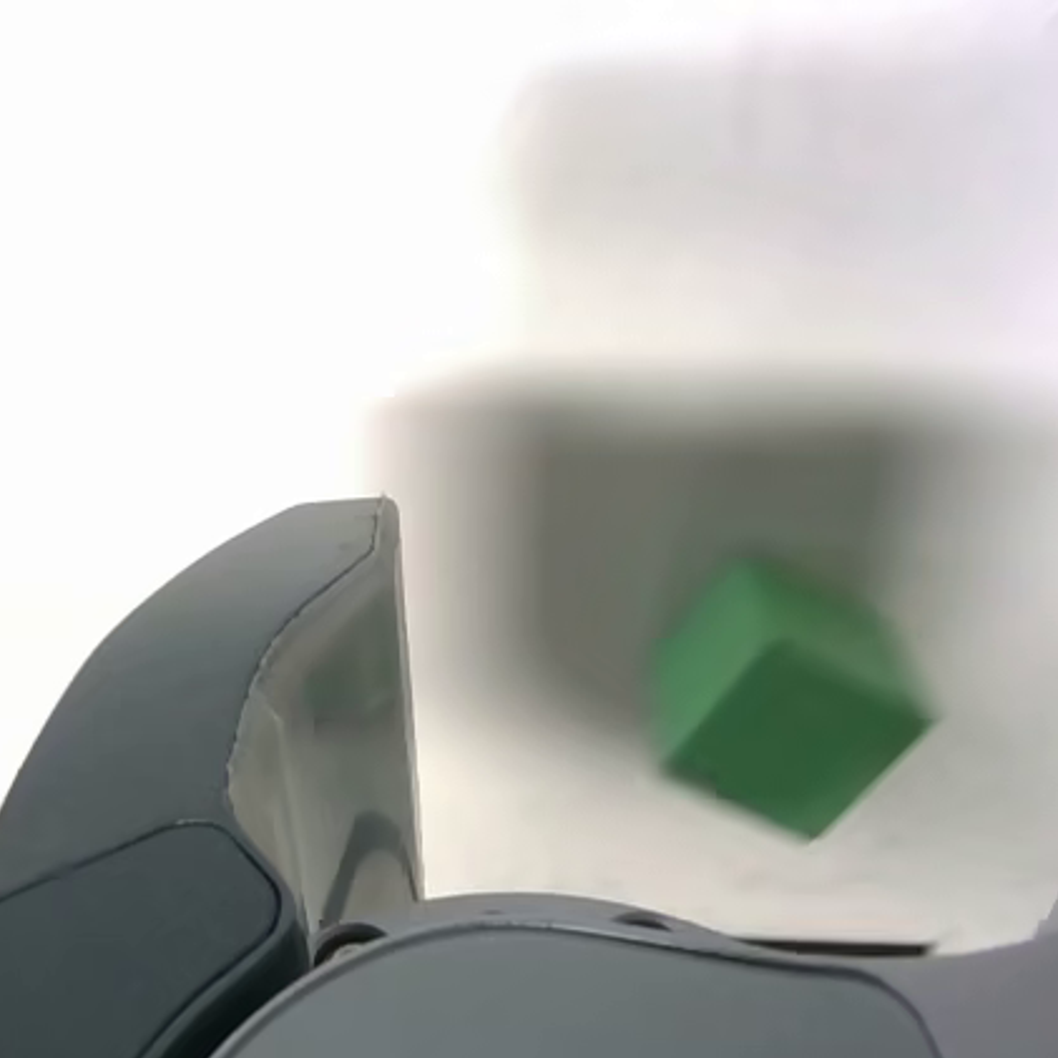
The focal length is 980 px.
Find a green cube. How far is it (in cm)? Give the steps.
Pixel: (787, 697)
Edge pixels: (692, 611), (866, 785)
Apparent size = √((866 − 692)² + (785 − 611)²) = 246 px
Physical size ≈ 5.1 cm
Depth = focal length × physical size ÷ apparent size = 980 × 5.1 ÷ 246 = 20.3 cm
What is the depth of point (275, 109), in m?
0.186
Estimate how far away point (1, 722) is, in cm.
28.0
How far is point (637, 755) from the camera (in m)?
0.255
